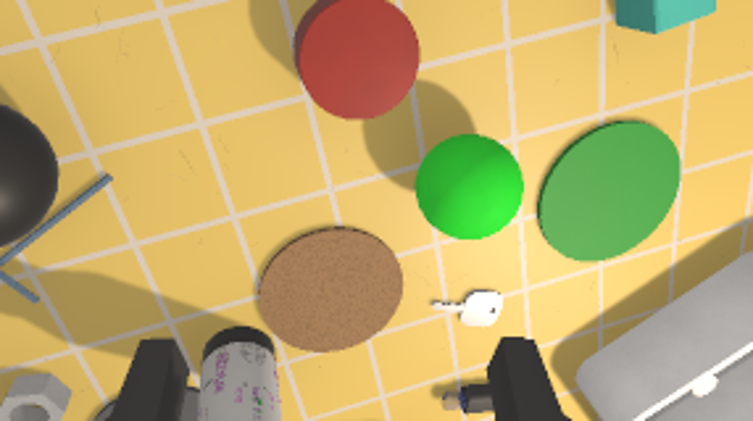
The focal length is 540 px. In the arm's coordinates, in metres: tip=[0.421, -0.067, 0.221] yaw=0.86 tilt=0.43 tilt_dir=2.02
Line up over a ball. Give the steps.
Ball: pixel (469, 188)
Going straight down, the gripper lands at: (281, 129)
Error right in the image: about 0.086 m
Error up in the image: about -0.017 m
Image right, in the arm's axes = (cos(yaw), sin(yaw)) = (cos(0.86), sin(0.86)) = (0.652, 0.758)
Image up, in the arm's axes = (-sin(yaw), cos(yaw)) = (-0.758, 0.652)
Move = error right * image right + error up * image up = 0.086 * (0.652, 0.758) + (-0.017) * (-0.758, 0.652) = (0.069, 0.054) m
Goal = tip + move = (0.421, -0.067) + (0.069, 0.054) = (0.490, -0.013) m
Distance to move = sqrt(0.069^2 + 0.054^2) = 0.088 m
Lined up to begin with (within 0.02 m)? 0.088 >= 0.02, so no
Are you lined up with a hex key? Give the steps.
Hex key: pixel (38, 235)
Going straight down, the gripper lands at: (281, 129)
Error right in the image: about -0.128 m
Error up in the image: about -0.049 m
Image right, in the arm's axes = (cos(yaw), sin(yaw)) = (cos(0.86), sin(0.86)) = (0.652, 0.758)
Image up, in the arm's axes = (-sin(yaw), cos(yaw)) = (-0.758, 0.652)
Move = error right * image right + error up * image up = -0.128 * (0.652, 0.758) + (-0.049) * (-0.758, 0.652) = (-0.046, -0.129) m
Goal = tip + move = (0.421, -0.067) + (-0.046, -0.129) = (0.375, -0.196) m
Distance to move = sqrt((-0.046)^2 + (-0.129)^2) = 0.137 m
Lined up (within 0.02 m)? 0.137 >= 0.02, so no
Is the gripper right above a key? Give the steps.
Key: pixel (475, 306)
Going straight down, the gripper lands at: (281, 129)
Error right in the image: about 0.122 m
Error up in the image: about -0.128 m
Image right, in the arm's axes = (cos(yaw), sin(yaw)) = (cos(0.86), sin(0.86)) = (0.652, 0.758)
Image up, in the arm's axes = (-sin(yaw), cos(yaw)) = (-0.758, 0.652)
Move = error right * image right + error up * image up = 0.122 * (0.652, 0.758) + (-0.128) * (-0.758, 0.652) = (0.177, 0.009) m
Goal = tip + move = (0.421, -0.067) + (0.177, 0.009) = (0.598, -0.058) m
Distance to move = sqrt(0.177^2 + 0.009^2) = 0.177 m
Lined up (within 0.02 m)? 0.177 >= 0.02, so no
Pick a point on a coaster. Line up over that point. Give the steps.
Coaster: pixel (330, 290)
Going straight down, the gripper lands at: (281, 129)
Error right in the image: about 0.025 m
Error up in the image: about -0.103 m
Image right, in the arm's axes = (cos(yaw), sin(yaw)) = (cos(0.86), sin(0.86)) = (0.652, 0.758)
Image up, in the arm's axes = (-sin(yaw), cos(yaw)) = (-0.758, 0.652)
Move = error right * image right + error up * image up = 0.025 * (0.652, 0.758) + (-0.103) * (-0.758, 0.652) = (0.094, -0.048) m
Goal = tip + move = (0.421, -0.067) + (0.094, -0.048) = (0.515, -0.115) m
Distance to move = sqrt(0.094^2 + (-0.048)^2) = 0.106 m
Lined up to begin with (within 0.02 m)? 0.106 >= 0.02, so no
